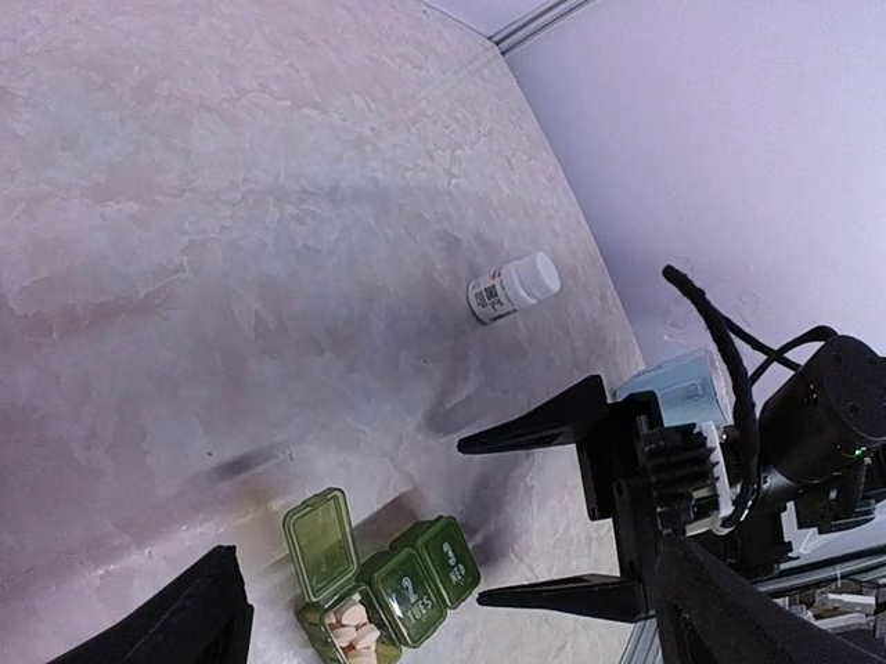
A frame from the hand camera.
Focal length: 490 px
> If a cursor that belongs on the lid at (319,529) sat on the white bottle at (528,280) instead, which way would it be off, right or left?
right
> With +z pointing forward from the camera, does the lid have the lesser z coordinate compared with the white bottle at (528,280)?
yes
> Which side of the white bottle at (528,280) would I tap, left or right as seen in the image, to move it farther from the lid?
left
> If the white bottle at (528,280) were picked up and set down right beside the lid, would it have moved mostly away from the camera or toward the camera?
toward the camera
